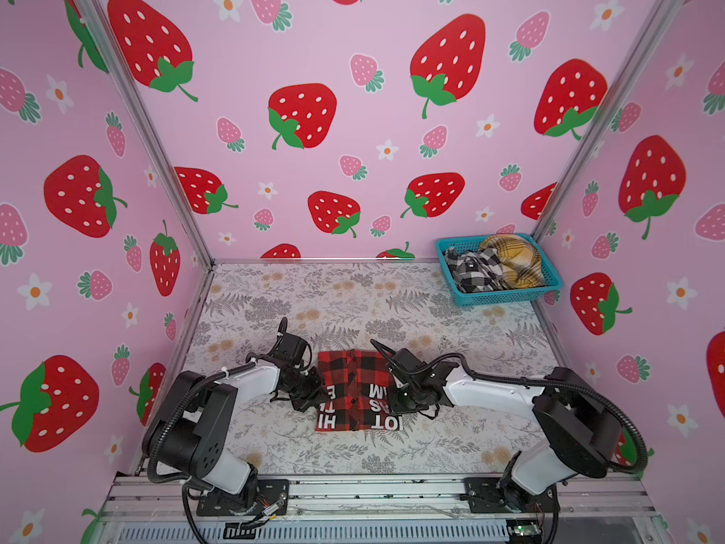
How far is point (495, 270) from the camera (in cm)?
110.0
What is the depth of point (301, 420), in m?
0.87
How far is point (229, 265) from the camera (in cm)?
122.3
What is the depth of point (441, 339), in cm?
102.9
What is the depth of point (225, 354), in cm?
99.3
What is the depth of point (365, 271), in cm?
120.6
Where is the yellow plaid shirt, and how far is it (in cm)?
(519, 263), 108.4 cm
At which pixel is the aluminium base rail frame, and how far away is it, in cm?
(323, 508), 74.4 cm
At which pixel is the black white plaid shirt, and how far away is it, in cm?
(480, 270), 107.4 cm
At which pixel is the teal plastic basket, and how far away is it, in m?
(553, 283), 1.063 m
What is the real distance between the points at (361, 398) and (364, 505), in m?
0.23
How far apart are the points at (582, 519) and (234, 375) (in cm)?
81.7
